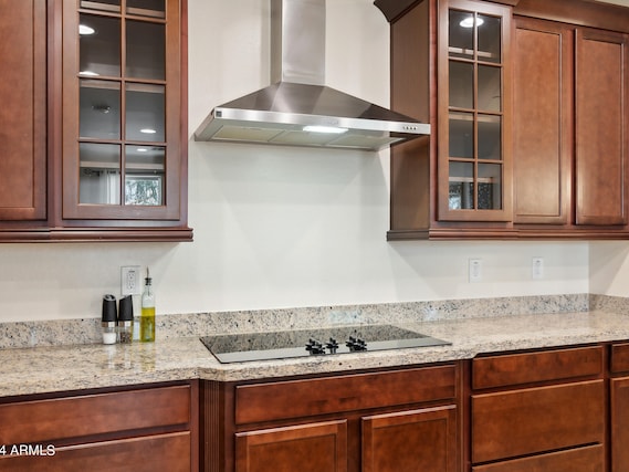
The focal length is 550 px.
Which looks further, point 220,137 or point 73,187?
point 220,137

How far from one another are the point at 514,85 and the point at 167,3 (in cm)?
163

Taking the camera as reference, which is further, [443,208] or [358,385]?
[443,208]

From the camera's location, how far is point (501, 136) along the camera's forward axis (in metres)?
2.56

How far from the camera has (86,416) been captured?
68.4 inches

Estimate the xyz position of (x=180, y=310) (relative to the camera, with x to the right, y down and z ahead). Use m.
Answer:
(-0.58, 0.32, 2.43)

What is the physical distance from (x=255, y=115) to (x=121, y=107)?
49 cm

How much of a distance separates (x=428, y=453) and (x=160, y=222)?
1342 millimetres

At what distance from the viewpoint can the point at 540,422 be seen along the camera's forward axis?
2.31m

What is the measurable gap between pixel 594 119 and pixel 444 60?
0.96m

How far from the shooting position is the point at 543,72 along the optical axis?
272 cm

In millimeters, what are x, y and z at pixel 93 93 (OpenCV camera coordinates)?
(-798, -515, 2019)

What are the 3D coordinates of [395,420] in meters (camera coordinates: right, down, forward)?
(0.30, 0.69, 2.05)

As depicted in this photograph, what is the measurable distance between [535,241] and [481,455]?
4.34 feet

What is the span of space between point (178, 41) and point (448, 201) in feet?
4.28

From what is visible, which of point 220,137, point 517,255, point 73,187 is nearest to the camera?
point 73,187

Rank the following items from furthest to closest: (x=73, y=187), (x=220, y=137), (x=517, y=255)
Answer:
(x=517, y=255) → (x=220, y=137) → (x=73, y=187)

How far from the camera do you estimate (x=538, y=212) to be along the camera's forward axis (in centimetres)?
271

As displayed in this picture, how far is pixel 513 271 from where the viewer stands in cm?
301

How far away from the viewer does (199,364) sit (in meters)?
1.89

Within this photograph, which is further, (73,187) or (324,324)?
(324,324)

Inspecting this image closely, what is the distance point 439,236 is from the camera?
2.45 m

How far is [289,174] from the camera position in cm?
259
